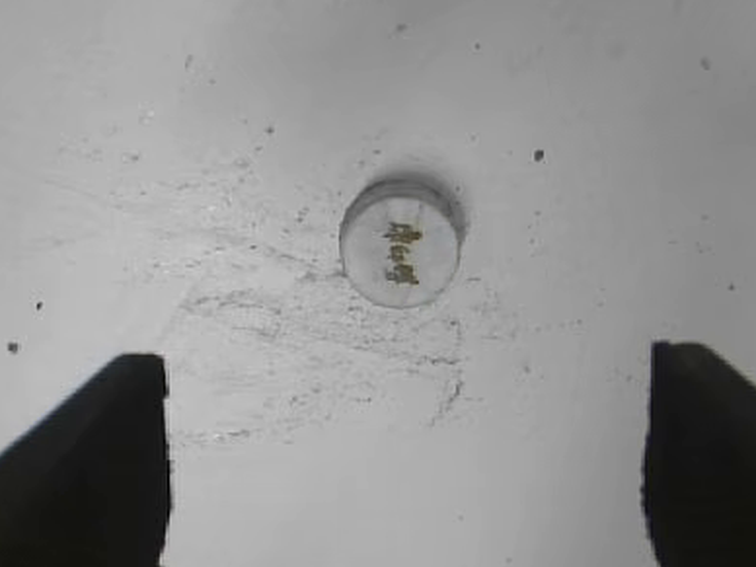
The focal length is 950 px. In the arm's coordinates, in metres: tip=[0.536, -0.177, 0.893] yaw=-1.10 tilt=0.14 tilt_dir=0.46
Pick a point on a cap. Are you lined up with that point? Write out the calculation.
Cap: pixel (402, 238)
Where the gripper would land: (405, 207)
Offset right in the image ≈ -0.001 m
Offset up in the image ≈ -0.008 m
Image right, in the arm's axes = (cos(yaw), sin(yaw)) = (cos(-1.10), sin(-1.10)) = (0.454, -0.891)
Image up, in the arm's axes = (-sin(yaw), cos(yaw)) = (0.891, 0.454)
Move = offset right · image right + offset up · image up = -0.001 · (0.454, -0.891) + (-0.008) · (0.891, 0.454) = (-0.008, -0.003) m
New position = tip + move = (0.536, -0.177) + (-0.008, -0.003) = (0.528, -0.180) m
Distance to move = √((-0.008)² + (-0.003)²) = 0.009 m
Lined up (within 0.02 m)? 0.009 < 0.02, so yes
